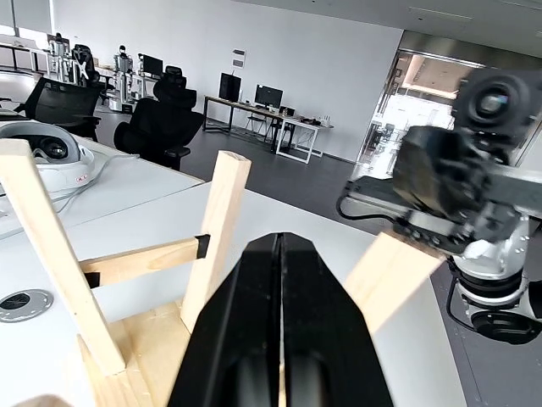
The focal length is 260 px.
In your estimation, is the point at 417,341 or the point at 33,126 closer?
the point at 417,341

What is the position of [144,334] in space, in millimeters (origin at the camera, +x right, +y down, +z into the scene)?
(-152, 128, 294)

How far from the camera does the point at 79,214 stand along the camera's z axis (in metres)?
0.519

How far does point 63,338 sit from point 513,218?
444 millimetres

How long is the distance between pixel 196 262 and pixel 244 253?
22.9 centimetres

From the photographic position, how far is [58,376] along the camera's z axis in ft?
0.837

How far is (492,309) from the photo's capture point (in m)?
0.302

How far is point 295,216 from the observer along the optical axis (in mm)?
744

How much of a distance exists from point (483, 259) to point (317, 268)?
27.3 cm

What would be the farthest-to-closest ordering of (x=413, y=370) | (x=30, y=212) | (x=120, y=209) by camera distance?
(x=120, y=209) → (x=413, y=370) → (x=30, y=212)

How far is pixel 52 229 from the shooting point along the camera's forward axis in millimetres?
174

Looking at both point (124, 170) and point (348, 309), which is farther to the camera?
point (124, 170)

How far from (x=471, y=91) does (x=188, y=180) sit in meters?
0.762

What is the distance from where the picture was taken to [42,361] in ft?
0.869

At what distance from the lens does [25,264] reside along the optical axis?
0.374 m

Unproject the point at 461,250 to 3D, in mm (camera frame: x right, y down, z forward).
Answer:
(127, 19, 177)

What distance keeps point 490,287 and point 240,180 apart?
296 mm

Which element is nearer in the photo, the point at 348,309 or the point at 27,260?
the point at 348,309

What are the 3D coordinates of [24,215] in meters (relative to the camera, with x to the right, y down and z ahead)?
(-0.161, -0.005, 0.162)

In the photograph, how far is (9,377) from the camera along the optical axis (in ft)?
0.795

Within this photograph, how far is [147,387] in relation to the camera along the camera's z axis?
24.6 cm

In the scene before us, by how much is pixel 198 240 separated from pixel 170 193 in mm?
490

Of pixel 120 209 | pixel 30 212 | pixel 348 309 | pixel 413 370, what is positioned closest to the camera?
pixel 348 309
